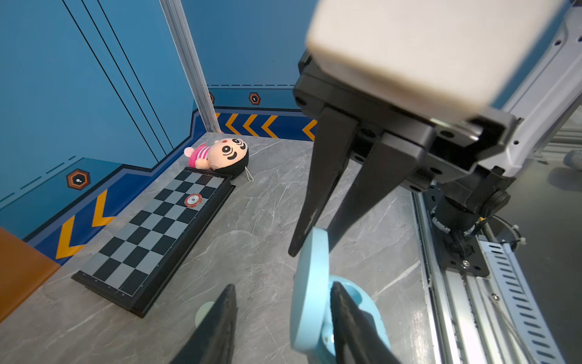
Can you measure the red chip at 192,200 to point 283,194?
a. 21.8 centimeters b. 11.9 centimeters
a.
Checking: how far is the red chip at 192,200 from my camera right now?
a. 88.2 centimeters b. 48.1 centimeters
b.
From this vantage point, how far off is point 107,142?
a. 52.1 centimeters b. 14.1 centimeters c. 27.1 centimeters d. 100.3 centimeters
a.
I'd like the distance from the camera to point 473,338.
a. 11.2 centimeters b. 18.0 centimeters c. 28.8 centimeters d. 7.0 centimeters
c.
How far into the scene is point 170,96, counting from the camera?
a. 45.5 centimeters b. 68.2 centimeters c. 102.2 centimeters
b.
